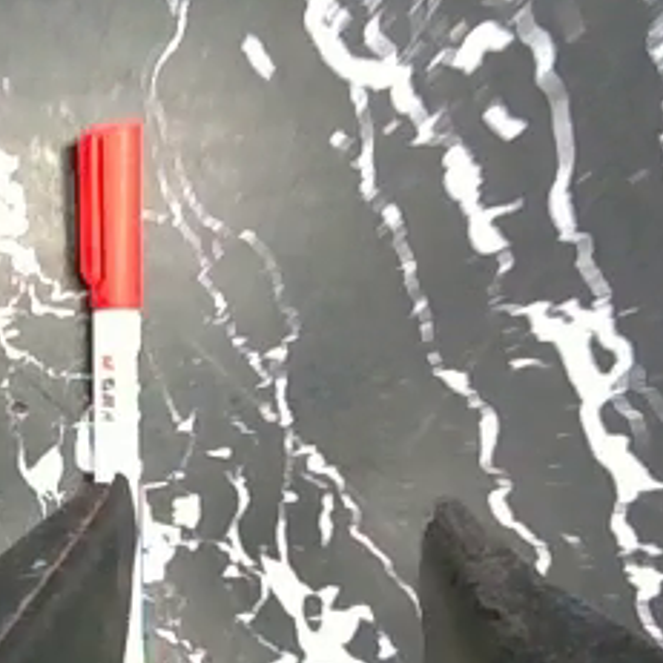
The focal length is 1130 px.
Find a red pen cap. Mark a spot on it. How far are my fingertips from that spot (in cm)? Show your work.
Where the fingertips would meet: pixel (270, 515), depth: about 14.9 cm
Red pen cap: pixel (110, 156), depth: about 23.8 cm
Forward = object depth - fingertip depth = 23.8 - 14.9 = 8.9 cm
Right of the fingertips: about -3.5 cm
Down from the fingertips: about -6.4 cm
Distance = sqrt(forward^2 + right^2 + down^2) = sqrt(8.9^2 + (-3.5)^2 + (-6.4)^2) = 11.5 cm
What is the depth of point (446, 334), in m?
0.286
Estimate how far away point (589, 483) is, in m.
0.305
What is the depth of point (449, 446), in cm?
28.7
